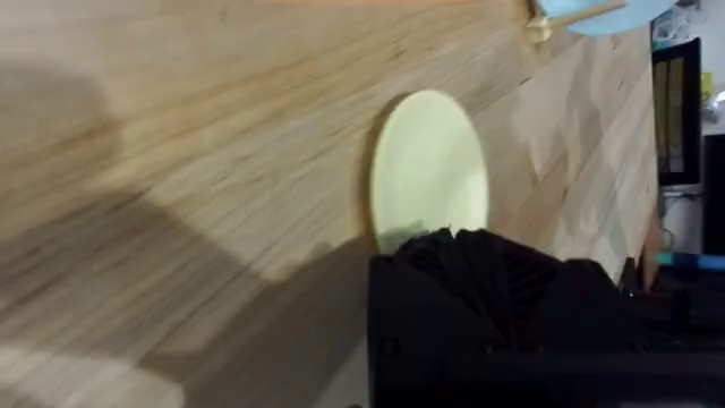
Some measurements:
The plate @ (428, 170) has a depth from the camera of 227mm.
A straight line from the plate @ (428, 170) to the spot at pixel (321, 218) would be 81mm long.
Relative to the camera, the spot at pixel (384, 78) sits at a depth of 206mm.
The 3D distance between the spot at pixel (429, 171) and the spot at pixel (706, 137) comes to 2484mm.
